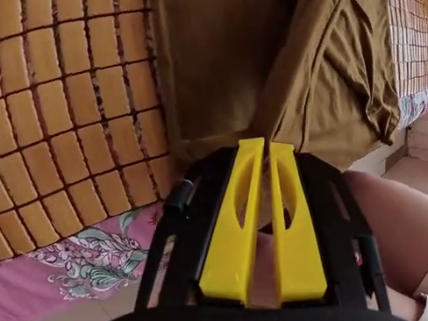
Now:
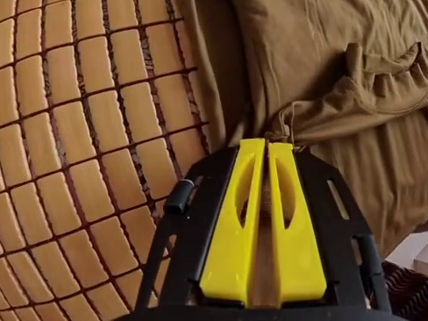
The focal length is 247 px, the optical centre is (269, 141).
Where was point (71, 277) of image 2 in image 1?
[31, 186]
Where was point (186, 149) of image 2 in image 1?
[139, 78]
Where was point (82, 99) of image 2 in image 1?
[53, 26]
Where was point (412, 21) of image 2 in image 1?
[367, 0]
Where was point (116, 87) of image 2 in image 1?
[84, 18]
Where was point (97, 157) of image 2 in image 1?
[62, 78]
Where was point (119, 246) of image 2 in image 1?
[74, 157]
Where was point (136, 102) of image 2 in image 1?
[100, 33]
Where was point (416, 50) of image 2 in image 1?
[362, 26]
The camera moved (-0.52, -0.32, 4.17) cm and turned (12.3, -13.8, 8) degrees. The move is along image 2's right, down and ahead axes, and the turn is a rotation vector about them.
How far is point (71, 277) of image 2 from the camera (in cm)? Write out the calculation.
Same point in image 1: (31, 186)
Lens distortion: too large to triangulate
Depth by eye ≈ 12.6 cm
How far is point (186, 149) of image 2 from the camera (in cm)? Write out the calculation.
Same point in image 1: (139, 78)
Lens distortion: too large to triangulate
Depth by eye ≈ 17.4 cm
